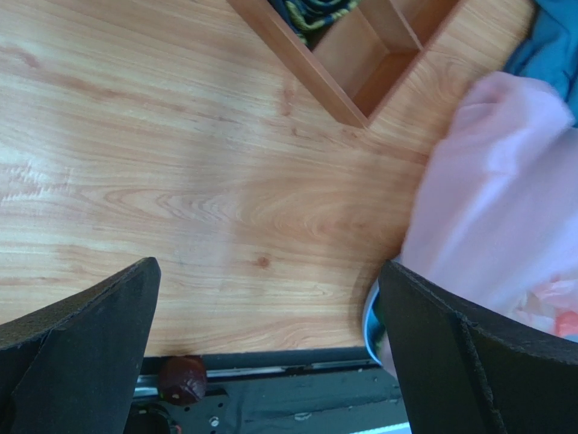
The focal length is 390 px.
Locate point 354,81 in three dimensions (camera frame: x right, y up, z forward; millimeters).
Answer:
(65, 136, 395)

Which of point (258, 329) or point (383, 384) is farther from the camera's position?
point (383, 384)

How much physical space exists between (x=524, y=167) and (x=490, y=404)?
1.334ft

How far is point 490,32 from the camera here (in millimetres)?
463

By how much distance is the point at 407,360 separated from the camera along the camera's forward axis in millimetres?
119

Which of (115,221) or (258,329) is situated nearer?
(115,221)

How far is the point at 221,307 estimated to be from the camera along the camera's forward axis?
0.42 m

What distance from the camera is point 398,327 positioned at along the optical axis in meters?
0.13

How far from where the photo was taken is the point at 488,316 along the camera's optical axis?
0.310 feet

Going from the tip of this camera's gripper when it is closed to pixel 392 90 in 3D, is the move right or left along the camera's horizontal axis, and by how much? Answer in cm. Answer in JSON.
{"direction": "right", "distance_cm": 10.3}

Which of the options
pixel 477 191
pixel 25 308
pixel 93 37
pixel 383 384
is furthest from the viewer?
pixel 383 384

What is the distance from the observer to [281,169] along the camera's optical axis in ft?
1.29

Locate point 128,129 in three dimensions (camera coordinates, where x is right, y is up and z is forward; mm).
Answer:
(-132, 71, 315)

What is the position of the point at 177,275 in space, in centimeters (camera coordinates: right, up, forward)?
(-11.0, -5.7, 37.9)

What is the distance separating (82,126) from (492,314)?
1.009ft

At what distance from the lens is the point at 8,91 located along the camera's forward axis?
0.880 ft

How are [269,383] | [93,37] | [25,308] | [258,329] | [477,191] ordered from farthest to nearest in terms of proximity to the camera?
[269,383] → [258,329] → [477,191] → [25,308] → [93,37]

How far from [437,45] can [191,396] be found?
0.46 metres

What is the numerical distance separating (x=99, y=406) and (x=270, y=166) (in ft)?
1.01

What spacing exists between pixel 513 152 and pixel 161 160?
13.85 inches

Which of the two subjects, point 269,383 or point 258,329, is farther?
point 269,383

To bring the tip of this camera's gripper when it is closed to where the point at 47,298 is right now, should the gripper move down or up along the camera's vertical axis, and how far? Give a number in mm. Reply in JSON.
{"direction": "down", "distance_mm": 51}

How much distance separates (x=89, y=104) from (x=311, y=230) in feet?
0.82

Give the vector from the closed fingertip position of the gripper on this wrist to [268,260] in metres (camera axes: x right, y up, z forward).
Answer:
(-0.015, -0.026, 0.275)

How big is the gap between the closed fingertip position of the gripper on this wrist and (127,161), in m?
0.23

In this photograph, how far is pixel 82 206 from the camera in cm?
31.7

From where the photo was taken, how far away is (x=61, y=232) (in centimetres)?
31.6
